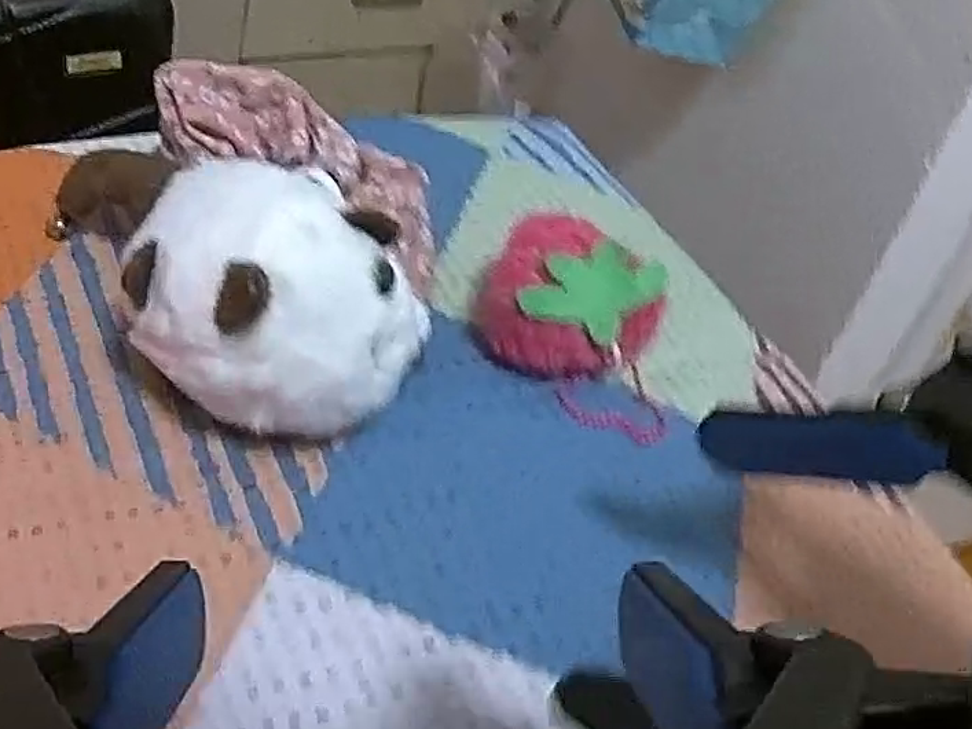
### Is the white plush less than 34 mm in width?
Nope.

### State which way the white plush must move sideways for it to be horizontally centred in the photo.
right

